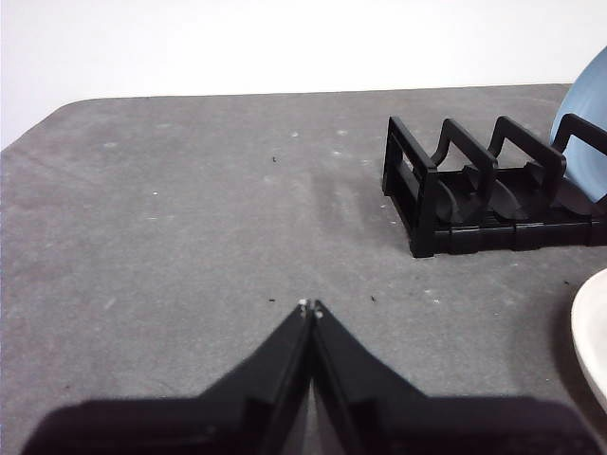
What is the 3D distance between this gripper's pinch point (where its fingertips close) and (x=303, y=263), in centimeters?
21.0

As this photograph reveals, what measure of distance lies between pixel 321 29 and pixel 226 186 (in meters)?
0.383

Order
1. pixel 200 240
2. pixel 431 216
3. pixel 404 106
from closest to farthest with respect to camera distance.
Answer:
1. pixel 431 216
2. pixel 200 240
3. pixel 404 106

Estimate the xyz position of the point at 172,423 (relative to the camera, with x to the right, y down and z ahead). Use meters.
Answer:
(-0.017, 0.024, 0.053)

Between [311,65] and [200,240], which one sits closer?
[200,240]

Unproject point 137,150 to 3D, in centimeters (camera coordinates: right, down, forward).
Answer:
(-21.6, -9.7, 53.7)

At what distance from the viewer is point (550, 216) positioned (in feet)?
1.178

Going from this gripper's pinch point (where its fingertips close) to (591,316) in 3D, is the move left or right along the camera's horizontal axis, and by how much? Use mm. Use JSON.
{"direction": "right", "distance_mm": 169}

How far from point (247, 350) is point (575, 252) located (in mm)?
272

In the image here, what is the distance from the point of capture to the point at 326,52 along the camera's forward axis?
0.718 meters

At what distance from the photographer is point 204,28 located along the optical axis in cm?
68.7

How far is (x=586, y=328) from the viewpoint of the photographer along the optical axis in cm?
24.8

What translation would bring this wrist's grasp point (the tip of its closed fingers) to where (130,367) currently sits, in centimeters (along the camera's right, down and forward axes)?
(-10.8, 5.7, 12.7)

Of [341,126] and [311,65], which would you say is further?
[311,65]

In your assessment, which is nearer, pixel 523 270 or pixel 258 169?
pixel 523 270

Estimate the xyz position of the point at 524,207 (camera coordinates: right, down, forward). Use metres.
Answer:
(0.176, -0.017, 0.356)

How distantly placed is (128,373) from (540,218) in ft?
1.066

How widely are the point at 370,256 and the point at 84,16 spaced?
616mm

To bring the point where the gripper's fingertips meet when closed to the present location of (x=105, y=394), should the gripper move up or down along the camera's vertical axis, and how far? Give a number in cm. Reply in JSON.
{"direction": "down", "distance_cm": 6.7}

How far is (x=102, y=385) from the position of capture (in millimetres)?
250

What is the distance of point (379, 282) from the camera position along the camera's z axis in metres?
0.323

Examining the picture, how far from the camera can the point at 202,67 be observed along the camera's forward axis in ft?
2.355

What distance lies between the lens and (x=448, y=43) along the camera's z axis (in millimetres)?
722

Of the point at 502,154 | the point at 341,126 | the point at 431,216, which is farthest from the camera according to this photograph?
the point at 341,126

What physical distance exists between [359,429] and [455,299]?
26.2 centimetres

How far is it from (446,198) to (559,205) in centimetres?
9.8

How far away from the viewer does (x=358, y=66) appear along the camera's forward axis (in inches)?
28.88
